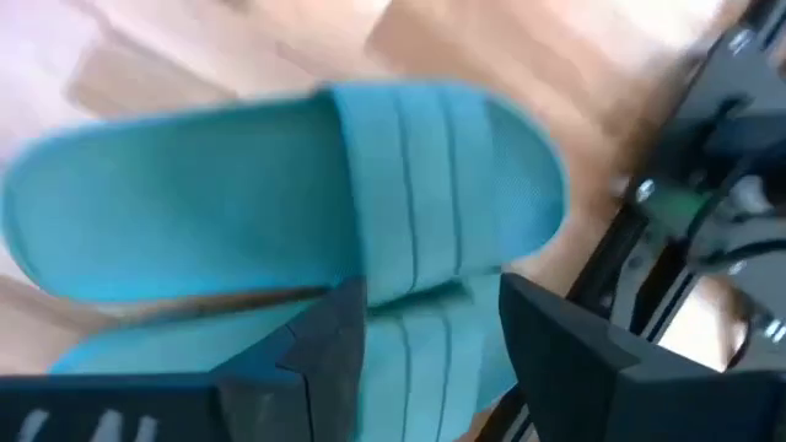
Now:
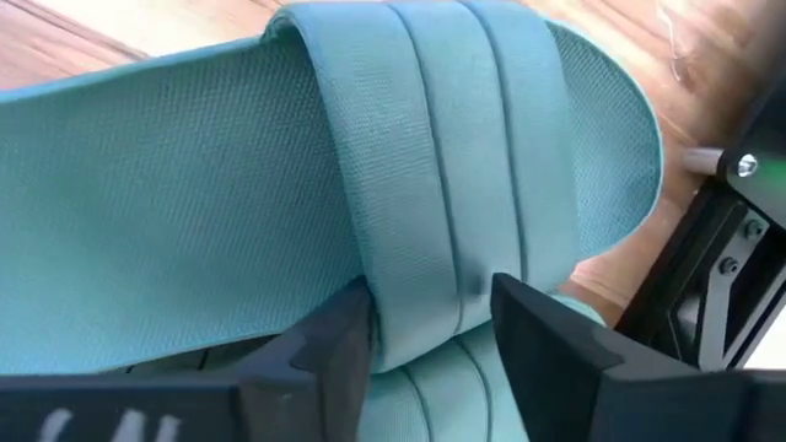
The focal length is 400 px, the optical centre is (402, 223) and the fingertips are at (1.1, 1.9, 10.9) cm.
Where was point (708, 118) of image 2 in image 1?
[625, 156]
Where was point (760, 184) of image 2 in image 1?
[662, 206]
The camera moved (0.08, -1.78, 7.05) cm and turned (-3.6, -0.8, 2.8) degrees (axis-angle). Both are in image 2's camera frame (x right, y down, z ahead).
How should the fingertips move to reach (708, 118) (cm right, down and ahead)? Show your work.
Same point in image 1: (625, 156)
Lens distortion: small
With the camera's turn undone = (625, 156) rotated by (3.6, 0.8, -2.8) degrees = (631, 118)
Parallax in x = 631 - 708 = -77 px
Pixels from centre = 631 - 402 = 229 px
Depth = (focal length * move right - pixels from centre * move ahead) / parallax = (400 * 0.08 - 229 * 7.05) / (-77) = (32 - 1614.45) / (-77) = -1582.45 / (-77) = 20.6 cm
Right of the camera ≈ 16.0 cm
Down from the camera ≈ -5.5 cm
From the fingertips = (right, down, depth) - fingertips = (16.0, -5.5, 20.6) - (1.1, 1.9, 10.9) = (14.9, -7.4, 9.7) cm
Between the fingers? no
